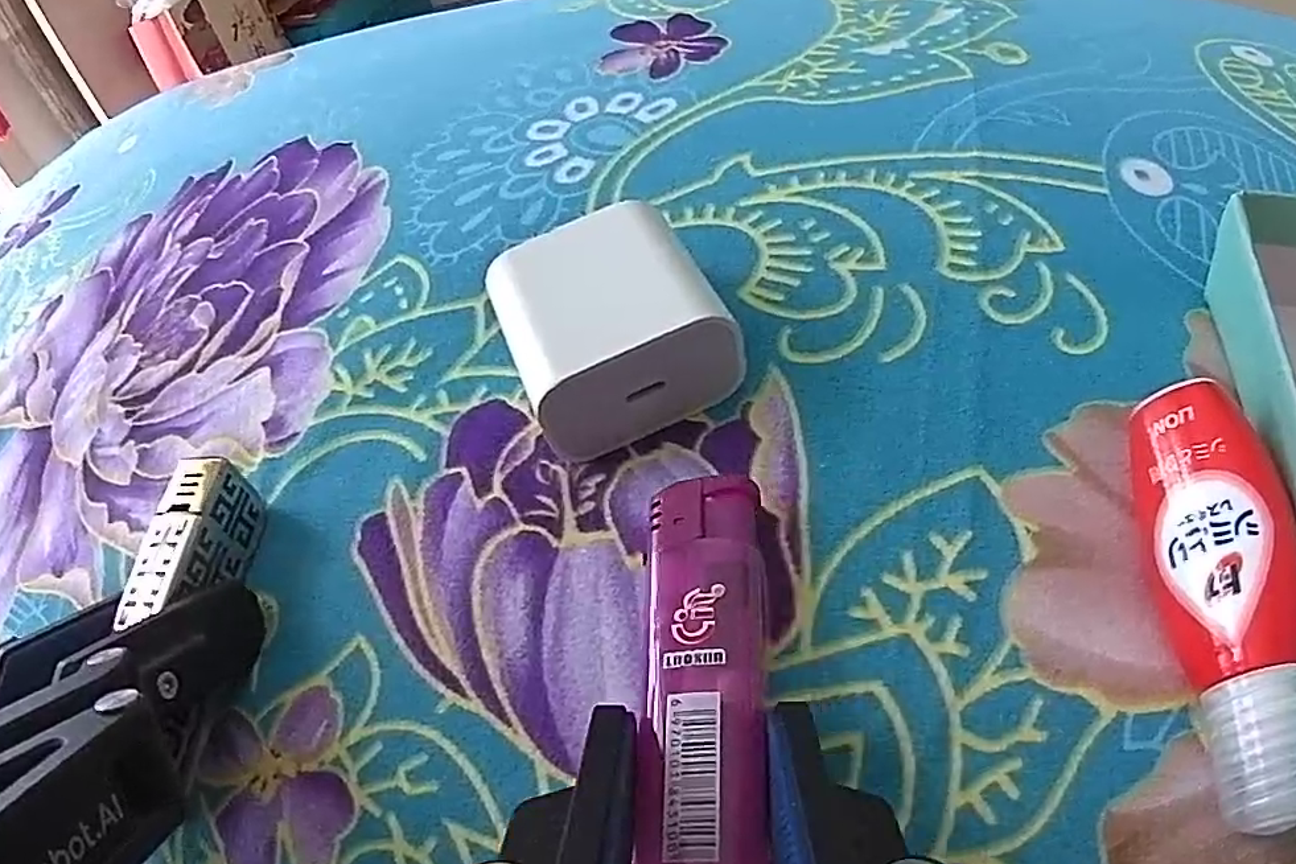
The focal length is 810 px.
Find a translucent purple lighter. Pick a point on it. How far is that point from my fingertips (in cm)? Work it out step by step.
Where the fingertips would meet: pixel (696, 744), depth ~ 12.9 cm
Translucent purple lighter: pixel (704, 719), depth ~ 11.9 cm
Forward = object depth - fingertip depth = 11.9 - 12.9 = -1.0 cm
Right of the fingertips ~ 0.1 cm
Down from the fingertips ~ -0.7 cm
Straight-line distance = sqrt(forward**2 + right**2 + down**2) = sqrt((-1.0)**2 + 0.1**2 + (-0.7)**2) = 1.2 cm
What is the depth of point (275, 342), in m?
0.202
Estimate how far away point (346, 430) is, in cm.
17.8
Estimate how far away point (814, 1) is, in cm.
23.5
